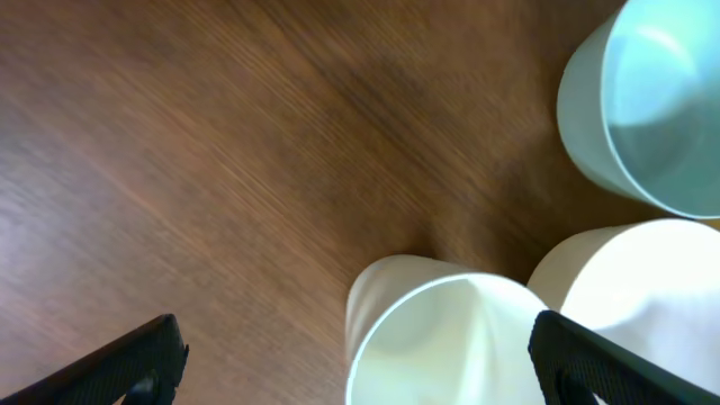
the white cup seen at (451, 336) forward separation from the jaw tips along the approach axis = 3 inches
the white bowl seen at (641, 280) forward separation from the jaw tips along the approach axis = 4 inches
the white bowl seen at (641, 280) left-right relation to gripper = right
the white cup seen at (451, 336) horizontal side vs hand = right
